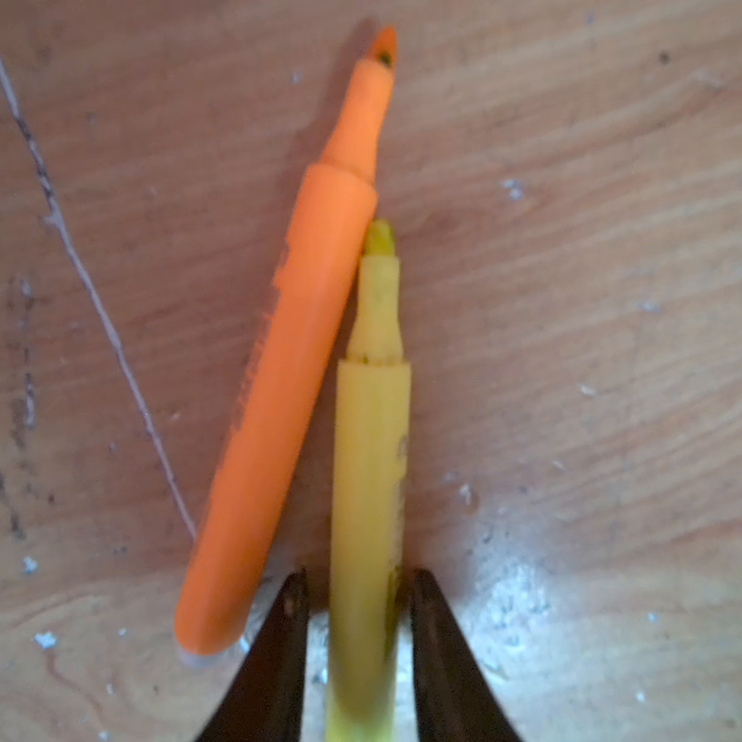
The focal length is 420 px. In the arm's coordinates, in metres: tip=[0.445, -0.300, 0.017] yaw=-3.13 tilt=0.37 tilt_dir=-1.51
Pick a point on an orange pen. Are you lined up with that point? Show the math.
Orange pen: pixel (295, 359)
Spot straight below the gripper: (349, 597)
Gap right in the picture ~ -0.010 m
Gap up in the picture ~ 0.051 m
Picture right, in the arm's axes = (cos(yaw), sin(yaw)) = (cos(-3.13), sin(-3.13)) = (-1.000, -0.012)
Picture up, in the arm's axes = (-sin(yaw), cos(yaw)) = (0.012, -1.000)
Move = gap right * picture right + gap up * picture up = -0.010 * (-1.000, -0.012) + 0.051 * (0.012, -1.000) = (0.011, -0.051) m
Target = tip + move = (0.445, -0.300) + (0.011, -0.051) = (0.456, -0.351) m
Length of the move = sqrt(0.011**2 + (-0.051)**2) = 0.052 m
Lined up (within 0.02 m)? 0.052 >= 0.02, so no
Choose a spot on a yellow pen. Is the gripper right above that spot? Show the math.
Yellow pen: pixel (370, 462)
Spot straight below the gripper: (349, 597)
Gap right in the picture ~ 0.004 m
Gap up in the picture ~ 0.033 m
Picture right, in the arm's axes = (cos(yaw), sin(yaw)) = (cos(-3.13), sin(-3.13)) = (-1.000, -0.012)
Picture up, in the arm's axes = (-sin(yaw), cos(yaw)) = (0.012, -1.000)
Move = gap right * picture right + gap up * picture up = 0.004 * (-1.000, -0.012) + 0.033 * (0.012, -1.000) = (-0.004, -0.033) m
Target = tip + move = (0.445, -0.300) + (-0.004, -0.033) = (0.441, -0.333) m
Length of the move = sqrt((-0.004)**2 + (-0.033)**2) = 0.033 m
Lined up (within 0.02 m)? 0.033 >= 0.02, so no
